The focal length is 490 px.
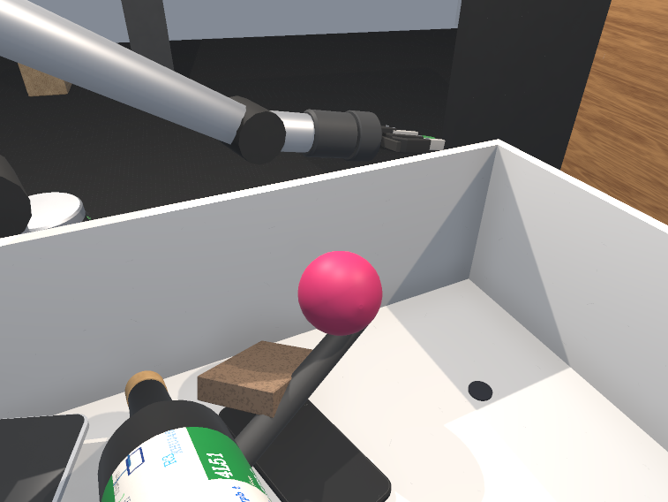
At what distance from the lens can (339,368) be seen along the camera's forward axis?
0.461 m

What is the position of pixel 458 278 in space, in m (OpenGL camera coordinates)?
(0.144, -0.032, -0.570)

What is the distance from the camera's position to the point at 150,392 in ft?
1.159

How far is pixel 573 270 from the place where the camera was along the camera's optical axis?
43.7 cm

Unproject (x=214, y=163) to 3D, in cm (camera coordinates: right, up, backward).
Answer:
(-54.7, 40.3, -226.3)

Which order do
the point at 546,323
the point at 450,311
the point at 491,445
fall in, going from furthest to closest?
the point at 450,311 > the point at 546,323 > the point at 491,445

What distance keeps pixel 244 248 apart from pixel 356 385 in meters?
0.160

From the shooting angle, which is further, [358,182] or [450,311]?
[450,311]

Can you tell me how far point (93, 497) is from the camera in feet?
1.138

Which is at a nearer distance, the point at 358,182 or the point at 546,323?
the point at 358,182

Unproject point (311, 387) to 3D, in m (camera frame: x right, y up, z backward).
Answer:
(-0.018, -0.104, -0.375)

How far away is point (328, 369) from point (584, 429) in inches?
8.76

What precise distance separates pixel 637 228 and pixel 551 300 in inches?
4.69

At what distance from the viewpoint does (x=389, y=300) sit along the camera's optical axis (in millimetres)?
534

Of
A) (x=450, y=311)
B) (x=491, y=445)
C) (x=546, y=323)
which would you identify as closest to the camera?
(x=491, y=445)

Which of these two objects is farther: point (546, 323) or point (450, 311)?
point (450, 311)

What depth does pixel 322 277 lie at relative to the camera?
1.188 feet

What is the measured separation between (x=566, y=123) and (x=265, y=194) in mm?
1478

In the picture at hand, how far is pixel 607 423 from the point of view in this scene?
416mm

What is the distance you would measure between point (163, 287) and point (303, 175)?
1812 mm

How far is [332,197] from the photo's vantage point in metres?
0.427

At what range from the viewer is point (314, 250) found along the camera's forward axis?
1.474 feet

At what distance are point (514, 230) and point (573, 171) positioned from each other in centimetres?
34.2
